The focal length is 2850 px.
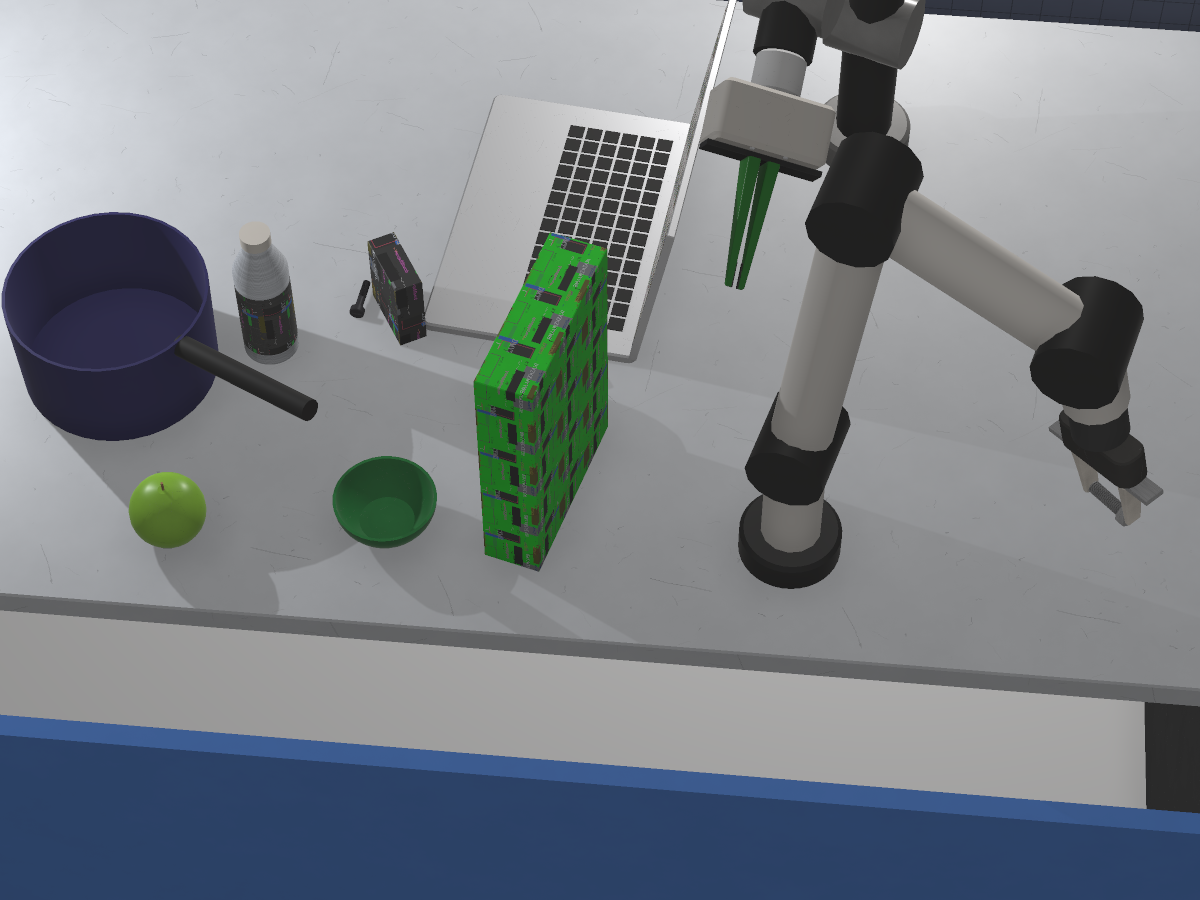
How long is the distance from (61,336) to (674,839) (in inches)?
33.16

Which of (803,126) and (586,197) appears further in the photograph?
(586,197)

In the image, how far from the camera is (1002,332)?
112.98 inches

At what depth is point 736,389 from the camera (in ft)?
9.279

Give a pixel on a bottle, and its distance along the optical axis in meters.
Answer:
(264,297), 2.765 meters

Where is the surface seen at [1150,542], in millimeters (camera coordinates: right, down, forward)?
(525, 88, 2717)

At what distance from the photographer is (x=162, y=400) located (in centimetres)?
276.6

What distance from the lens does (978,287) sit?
2285 mm

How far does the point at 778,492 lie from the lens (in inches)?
101.51

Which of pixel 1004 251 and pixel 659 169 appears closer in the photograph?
pixel 1004 251

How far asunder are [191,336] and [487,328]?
0.306 m

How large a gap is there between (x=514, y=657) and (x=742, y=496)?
0.697 metres

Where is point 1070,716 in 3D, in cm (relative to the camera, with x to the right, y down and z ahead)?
(54.9, 31.1, 332.3)

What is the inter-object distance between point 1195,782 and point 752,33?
93.4 cm

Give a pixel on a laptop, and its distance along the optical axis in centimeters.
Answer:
[572, 195], 296.3 centimeters

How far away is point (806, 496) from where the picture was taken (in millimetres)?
2567

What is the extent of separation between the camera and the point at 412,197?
2.980m

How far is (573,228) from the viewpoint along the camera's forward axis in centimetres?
293.7
